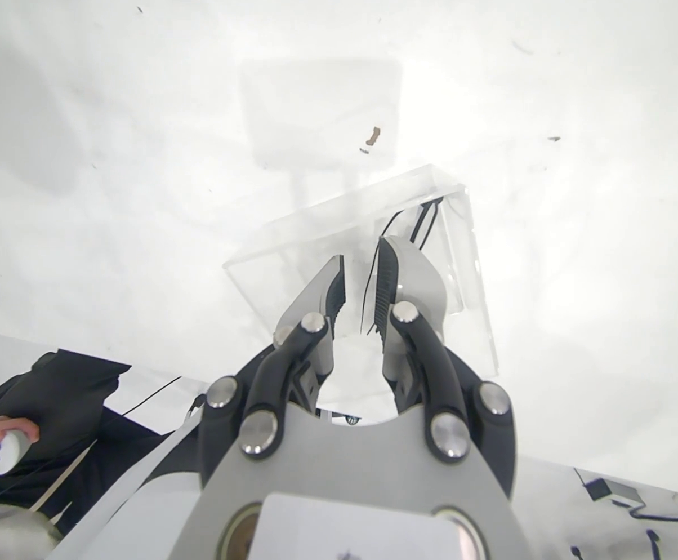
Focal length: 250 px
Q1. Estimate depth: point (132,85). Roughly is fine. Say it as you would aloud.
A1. four inches

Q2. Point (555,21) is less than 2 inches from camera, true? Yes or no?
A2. no

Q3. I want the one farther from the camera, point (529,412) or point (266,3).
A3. point (529,412)

